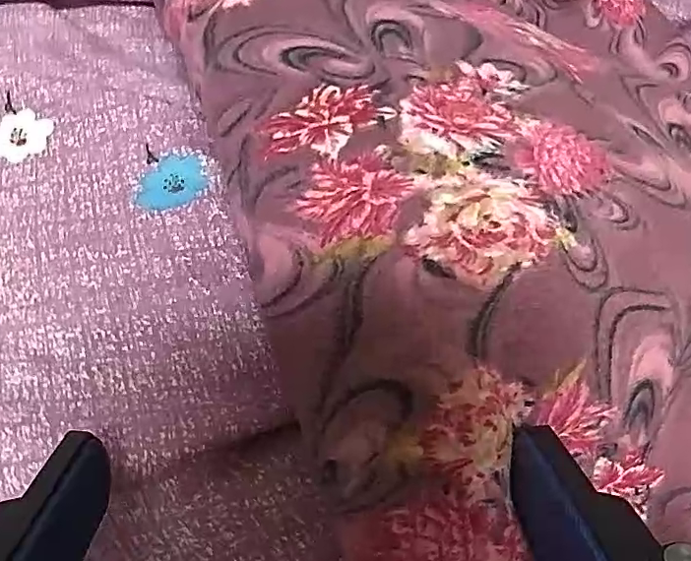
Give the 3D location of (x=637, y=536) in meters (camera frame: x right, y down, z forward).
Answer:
(0.046, 0.039, 0.079)

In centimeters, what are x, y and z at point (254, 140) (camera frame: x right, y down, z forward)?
(-2.5, -3.8, 16.1)

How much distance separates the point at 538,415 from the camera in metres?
0.122

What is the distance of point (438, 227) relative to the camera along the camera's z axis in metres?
0.144

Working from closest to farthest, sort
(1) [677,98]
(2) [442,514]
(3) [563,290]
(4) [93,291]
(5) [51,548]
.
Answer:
(5) [51,548] < (2) [442,514] < (3) [563,290] < (4) [93,291] < (1) [677,98]

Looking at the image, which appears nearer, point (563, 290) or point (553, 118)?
point (563, 290)

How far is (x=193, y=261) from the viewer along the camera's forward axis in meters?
0.186

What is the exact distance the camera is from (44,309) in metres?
0.168

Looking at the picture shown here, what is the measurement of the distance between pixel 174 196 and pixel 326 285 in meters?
0.089

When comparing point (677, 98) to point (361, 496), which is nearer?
point (361, 496)

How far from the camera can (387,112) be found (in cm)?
16.0

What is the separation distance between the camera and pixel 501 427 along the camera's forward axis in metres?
0.120

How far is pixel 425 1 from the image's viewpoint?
20.7cm

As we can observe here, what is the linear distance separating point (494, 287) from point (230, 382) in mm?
76

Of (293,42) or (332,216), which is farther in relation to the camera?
(293,42)

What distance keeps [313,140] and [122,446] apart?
95mm

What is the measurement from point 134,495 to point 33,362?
5.0 centimetres

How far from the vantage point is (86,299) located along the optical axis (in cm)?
17.2

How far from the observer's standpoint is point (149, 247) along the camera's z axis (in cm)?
18.7

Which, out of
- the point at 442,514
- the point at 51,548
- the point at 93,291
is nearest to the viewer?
the point at 51,548

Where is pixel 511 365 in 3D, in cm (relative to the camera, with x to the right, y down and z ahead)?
(3.6, 1.8, 12.6)

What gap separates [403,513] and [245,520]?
4.8 cm

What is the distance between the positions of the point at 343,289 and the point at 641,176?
104 mm
